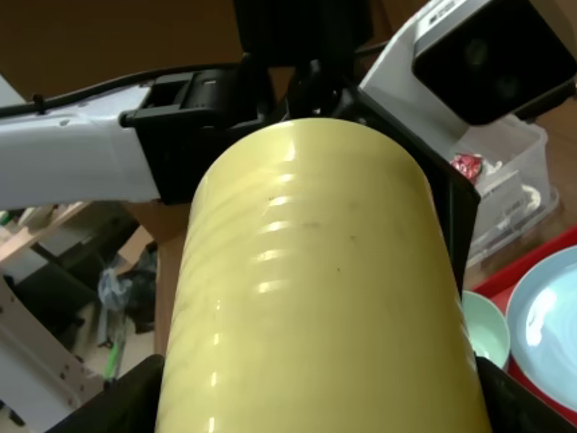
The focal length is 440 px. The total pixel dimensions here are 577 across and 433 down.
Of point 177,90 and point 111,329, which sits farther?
point 111,329

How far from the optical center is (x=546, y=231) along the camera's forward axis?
0.486 metres

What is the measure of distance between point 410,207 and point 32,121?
230mm

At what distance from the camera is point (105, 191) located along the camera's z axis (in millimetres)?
258

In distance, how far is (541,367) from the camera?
0.386 meters

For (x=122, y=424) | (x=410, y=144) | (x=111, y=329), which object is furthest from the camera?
(x=111, y=329)

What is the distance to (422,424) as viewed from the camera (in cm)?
6.7

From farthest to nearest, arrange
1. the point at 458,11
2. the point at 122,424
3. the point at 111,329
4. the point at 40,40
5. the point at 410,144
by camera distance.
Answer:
1. the point at 111,329
2. the point at 40,40
3. the point at 410,144
4. the point at 458,11
5. the point at 122,424

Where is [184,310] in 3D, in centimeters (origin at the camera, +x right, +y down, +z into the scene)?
(-2.1, 1.9, 8.9)

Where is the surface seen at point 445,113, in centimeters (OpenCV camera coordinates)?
(6.1, -4.0, 16.4)

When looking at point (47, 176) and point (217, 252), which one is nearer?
point (217, 252)

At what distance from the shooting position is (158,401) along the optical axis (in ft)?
0.275

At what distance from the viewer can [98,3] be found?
0.730 m

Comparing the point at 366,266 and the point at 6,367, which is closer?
the point at 366,266

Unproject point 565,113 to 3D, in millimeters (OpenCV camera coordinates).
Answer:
(400, -149, 598)

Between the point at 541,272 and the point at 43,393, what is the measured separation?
49.3 cm

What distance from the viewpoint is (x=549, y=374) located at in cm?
37.9

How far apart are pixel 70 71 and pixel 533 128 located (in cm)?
72.6

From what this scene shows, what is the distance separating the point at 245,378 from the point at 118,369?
2.264 meters

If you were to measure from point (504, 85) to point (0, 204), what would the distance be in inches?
10.98

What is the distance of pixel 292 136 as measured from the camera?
0.102 m

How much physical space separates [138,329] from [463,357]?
92.46 inches

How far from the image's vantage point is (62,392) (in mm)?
408
